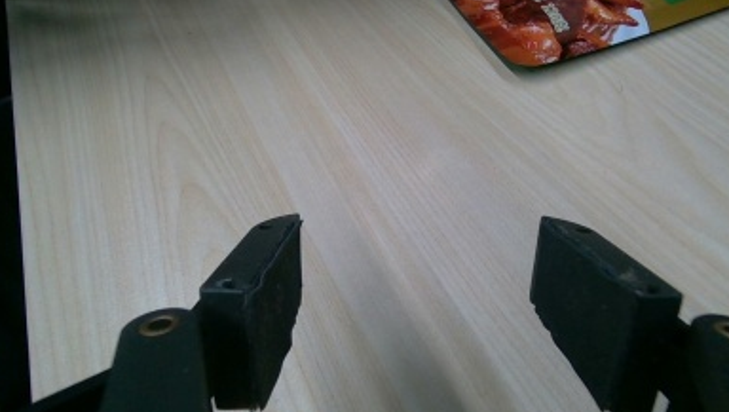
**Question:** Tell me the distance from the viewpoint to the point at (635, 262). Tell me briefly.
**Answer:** The distance between the lens and the point at (635, 262) is 7.2 centimetres.

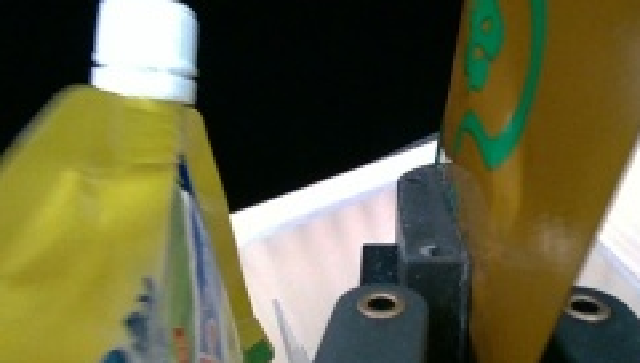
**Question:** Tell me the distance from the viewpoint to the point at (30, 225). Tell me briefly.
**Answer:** The distance between the lens and the point at (30, 225) is 10.4 centimetres.

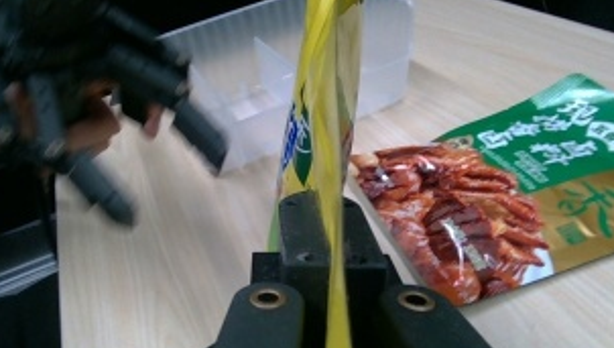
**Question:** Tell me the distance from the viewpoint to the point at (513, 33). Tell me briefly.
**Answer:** The distance between the lens and the point at (513, 33) is 54.0 centimetres.

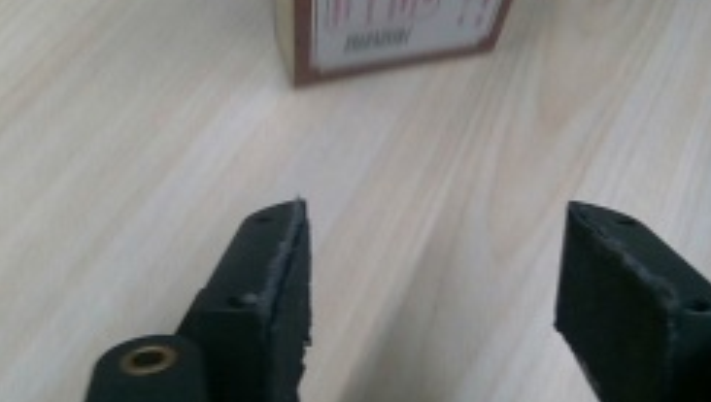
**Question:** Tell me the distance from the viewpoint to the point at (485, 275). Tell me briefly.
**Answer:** The distance between the lens and the point at (485, 275) is 14.8 centimetres.

